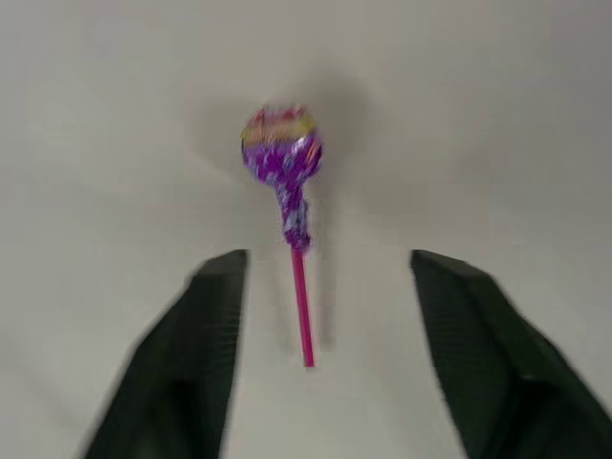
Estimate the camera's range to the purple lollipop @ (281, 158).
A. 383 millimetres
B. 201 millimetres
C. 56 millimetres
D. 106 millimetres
D. 106 millimetres

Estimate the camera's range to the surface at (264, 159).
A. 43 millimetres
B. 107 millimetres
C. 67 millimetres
B. 107 millimetres

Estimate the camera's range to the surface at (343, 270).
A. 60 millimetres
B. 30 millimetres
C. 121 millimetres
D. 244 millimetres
C. 121 millimetres

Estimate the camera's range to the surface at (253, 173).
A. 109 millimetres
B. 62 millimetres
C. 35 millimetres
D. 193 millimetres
A. 109 millimetres

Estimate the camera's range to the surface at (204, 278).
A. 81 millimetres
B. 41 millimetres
A. 81 millimetres

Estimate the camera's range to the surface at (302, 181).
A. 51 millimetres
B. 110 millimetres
B. 110 millimetres

